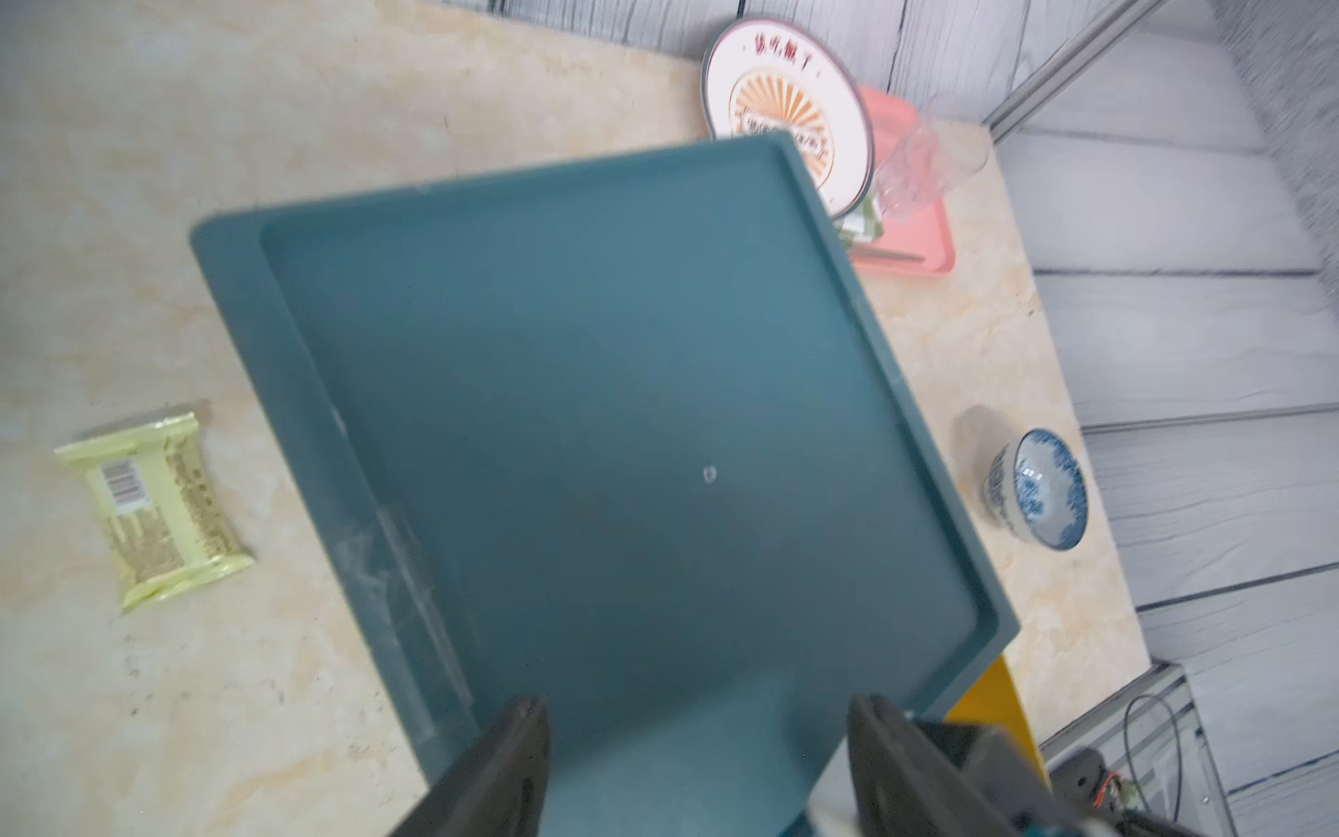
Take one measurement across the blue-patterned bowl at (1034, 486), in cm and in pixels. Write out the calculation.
Actual size: about 12.4 cm
Edge pixels: (1002, 449), (1083, 534)
Size in the image = sqrt((1083 - 1002)^2 + (534 - 449)^2) = 117 px
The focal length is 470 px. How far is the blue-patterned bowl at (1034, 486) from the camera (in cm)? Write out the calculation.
Depth = focal length * actual size / size in the image = 470 * 12.4 / 117 = 49.8 cm
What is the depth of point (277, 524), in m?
0.272
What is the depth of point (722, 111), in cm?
44.2
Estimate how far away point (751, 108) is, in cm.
46.0
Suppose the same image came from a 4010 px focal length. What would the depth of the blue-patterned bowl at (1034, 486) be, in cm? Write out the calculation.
Depth = focal length * actual size / size in the image = 4010 * 12.4 / 117 = 425.0 cm
